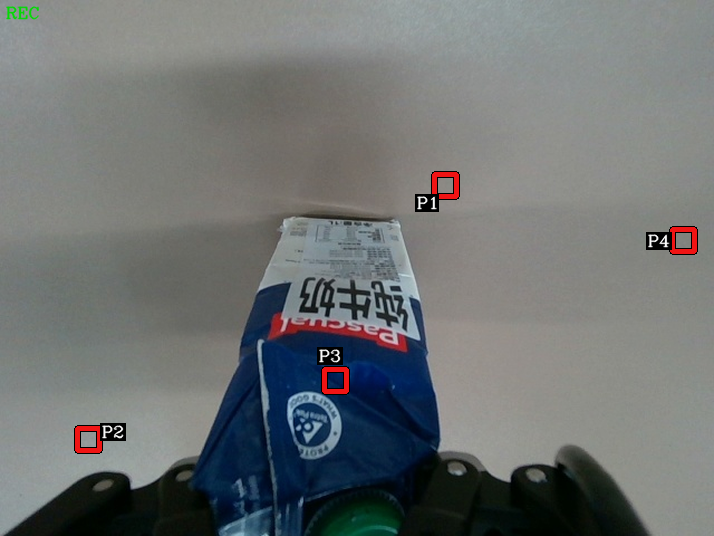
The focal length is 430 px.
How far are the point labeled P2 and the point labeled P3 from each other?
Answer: About 38.2 cm.
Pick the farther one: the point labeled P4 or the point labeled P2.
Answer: The point labeled P2.
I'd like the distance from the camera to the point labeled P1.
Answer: About 27.5 cm.
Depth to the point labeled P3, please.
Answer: About 11.9 cm.
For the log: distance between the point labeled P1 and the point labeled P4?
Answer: About 16.9 cm.
